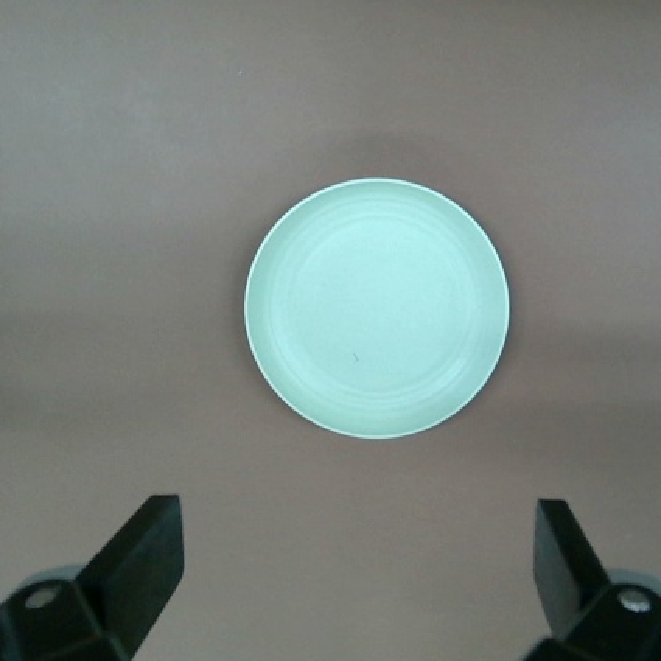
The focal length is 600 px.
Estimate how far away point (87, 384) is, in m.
0.539
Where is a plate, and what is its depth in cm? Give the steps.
Pixel: (377, 299)
Edge pixels: (244, 308), (507, 308)
Apparent size = 507 - 244 = 263 px
Real size ≈ 22.4 cm
Depth = focal length · real size / apparent size = 600 · 22.4 / 263 = 51.1 cm
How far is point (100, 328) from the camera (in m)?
0.533
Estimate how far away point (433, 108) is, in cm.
51.5
